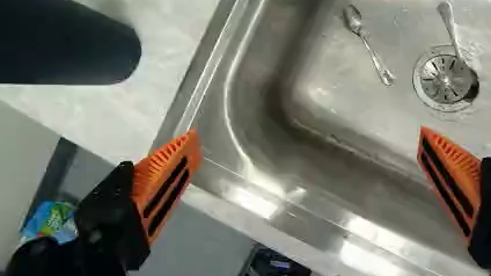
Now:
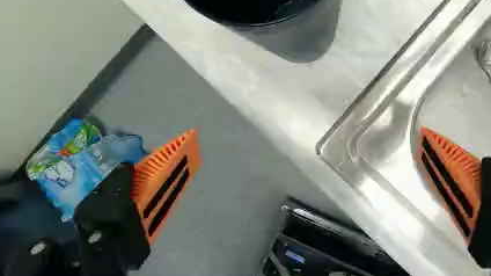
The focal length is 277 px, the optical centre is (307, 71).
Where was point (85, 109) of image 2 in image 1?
[53, 189]
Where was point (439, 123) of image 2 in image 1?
[329, 94]
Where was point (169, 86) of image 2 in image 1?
hidden
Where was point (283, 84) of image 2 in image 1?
[107, 107]
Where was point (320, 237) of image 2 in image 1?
hidden
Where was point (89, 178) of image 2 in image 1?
hidden
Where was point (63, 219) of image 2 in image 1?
out of view
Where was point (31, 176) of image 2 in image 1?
hidden
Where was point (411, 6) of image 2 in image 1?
[201, 1]
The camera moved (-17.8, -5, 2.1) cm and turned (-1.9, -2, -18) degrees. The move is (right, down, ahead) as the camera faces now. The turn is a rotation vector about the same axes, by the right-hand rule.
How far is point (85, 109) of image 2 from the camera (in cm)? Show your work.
Match in image 1: (53, 189)
Lens distortion: too large to triangulate
Estimated depth ≈ 121.1 cm
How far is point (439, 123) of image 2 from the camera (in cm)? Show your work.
Match in image 1: (329, 94)
Lens distortion: small
With the camera's turn undone = (329, 94) rotated by (1.9, 2, 18) degrees = (332, 92)
Shift in x = 332 - 439 = -107 px
Pixels from centre = 332 - 307 = 25 px
Depth = (focal length × move right - pixels from centre × move ahead) / shift = (277 × (-17.8) - 25 × 2.1) / (-107) = (-4930.6 - 52.5) / (-107) = -4983.1 / (-107) = 46.6 cm
